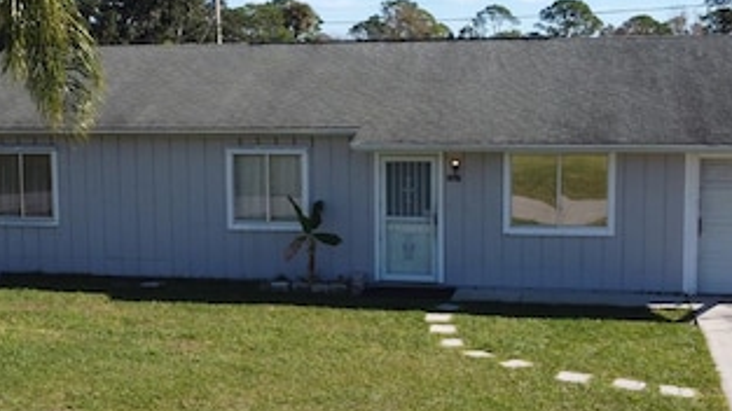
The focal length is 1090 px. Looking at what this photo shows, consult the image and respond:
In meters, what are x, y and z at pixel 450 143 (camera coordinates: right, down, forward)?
(1.07, -0.79, 13.98)

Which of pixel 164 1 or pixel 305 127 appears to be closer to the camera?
pixel 305 127

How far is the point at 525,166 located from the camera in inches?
559

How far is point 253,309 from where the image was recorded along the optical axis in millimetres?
13141

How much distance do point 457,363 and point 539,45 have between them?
8.18 meters

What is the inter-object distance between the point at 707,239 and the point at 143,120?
306 inches

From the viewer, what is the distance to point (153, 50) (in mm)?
18423

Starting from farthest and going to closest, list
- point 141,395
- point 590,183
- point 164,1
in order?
point 164,1 > point 590,183 > point 141,395

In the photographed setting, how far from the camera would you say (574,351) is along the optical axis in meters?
10.7

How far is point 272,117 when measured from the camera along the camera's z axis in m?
15.1

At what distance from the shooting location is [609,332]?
11.6 m

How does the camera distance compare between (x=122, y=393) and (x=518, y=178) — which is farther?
(x=518, y=178)

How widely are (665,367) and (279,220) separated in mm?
6587

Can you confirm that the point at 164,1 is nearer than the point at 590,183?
No

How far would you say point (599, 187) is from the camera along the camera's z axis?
14.0 meters

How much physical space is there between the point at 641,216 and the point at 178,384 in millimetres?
6969

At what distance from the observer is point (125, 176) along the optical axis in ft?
51.2

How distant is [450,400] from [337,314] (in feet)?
13.5

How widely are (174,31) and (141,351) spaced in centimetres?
3982

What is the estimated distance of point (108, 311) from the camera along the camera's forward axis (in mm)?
13047

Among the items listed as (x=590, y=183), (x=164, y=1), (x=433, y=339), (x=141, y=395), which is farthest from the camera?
(x=164, y=1)

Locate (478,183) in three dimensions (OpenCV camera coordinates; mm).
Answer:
(1469, -290, 14383)

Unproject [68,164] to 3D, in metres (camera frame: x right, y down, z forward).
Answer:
(-4.31, -0.59, 15.81)
